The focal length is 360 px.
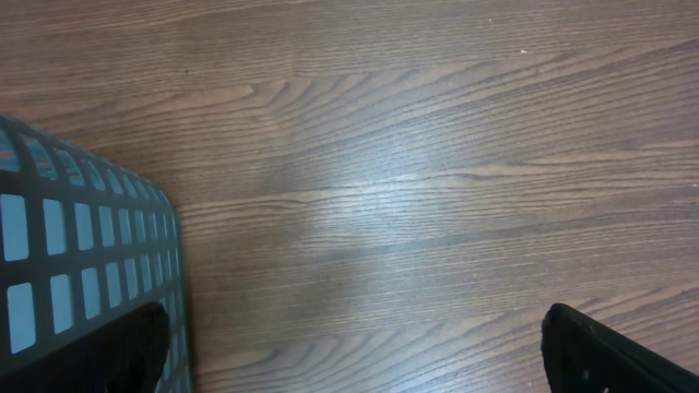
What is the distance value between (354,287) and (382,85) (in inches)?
8.93

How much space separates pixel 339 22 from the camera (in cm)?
40.2

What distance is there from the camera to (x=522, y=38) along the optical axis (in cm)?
41.3

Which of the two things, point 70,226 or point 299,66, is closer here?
point 70,226

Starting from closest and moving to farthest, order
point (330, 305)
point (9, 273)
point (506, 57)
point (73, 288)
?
point (9, 273) < point (73, 288) < point (330, 305) < point (506, 57)

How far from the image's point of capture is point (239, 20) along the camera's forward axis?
0.395m

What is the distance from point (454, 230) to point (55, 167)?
0.347 m

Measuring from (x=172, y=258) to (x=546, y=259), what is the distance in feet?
1.300

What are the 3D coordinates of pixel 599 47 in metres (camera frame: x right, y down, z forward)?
(0.295, -0.179, 0.418)

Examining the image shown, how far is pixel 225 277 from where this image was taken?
0.379 meters

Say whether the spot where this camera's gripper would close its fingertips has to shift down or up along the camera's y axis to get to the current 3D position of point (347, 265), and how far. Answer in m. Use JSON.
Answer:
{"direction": "down", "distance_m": 0.040}

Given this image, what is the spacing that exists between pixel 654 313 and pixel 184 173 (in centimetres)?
55.2

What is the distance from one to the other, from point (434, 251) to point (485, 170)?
109 millimetres

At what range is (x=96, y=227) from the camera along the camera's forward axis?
20.4 centimetres

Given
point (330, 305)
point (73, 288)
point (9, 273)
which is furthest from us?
point (330, 305)

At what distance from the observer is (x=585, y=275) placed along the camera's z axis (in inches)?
15.74

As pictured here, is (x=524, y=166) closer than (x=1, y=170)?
No

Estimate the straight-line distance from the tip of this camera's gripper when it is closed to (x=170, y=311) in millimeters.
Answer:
46

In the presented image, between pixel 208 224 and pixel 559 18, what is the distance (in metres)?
0.471

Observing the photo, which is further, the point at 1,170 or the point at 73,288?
the point at 73,288

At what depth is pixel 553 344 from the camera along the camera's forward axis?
90 millimetres

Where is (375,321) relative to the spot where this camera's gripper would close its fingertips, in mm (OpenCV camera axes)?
(27, 101, 290)

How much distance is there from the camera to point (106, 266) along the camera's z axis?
8.23 inches

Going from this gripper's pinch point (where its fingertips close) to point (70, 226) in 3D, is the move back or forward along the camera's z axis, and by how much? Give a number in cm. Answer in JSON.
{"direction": "forward", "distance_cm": 8.5}

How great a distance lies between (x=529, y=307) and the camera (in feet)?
1.293

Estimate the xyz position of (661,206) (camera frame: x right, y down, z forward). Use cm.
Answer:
(36.2, 1.1, 41.0)

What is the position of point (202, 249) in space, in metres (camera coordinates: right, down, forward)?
(-0.160, 0.055, 0.379)
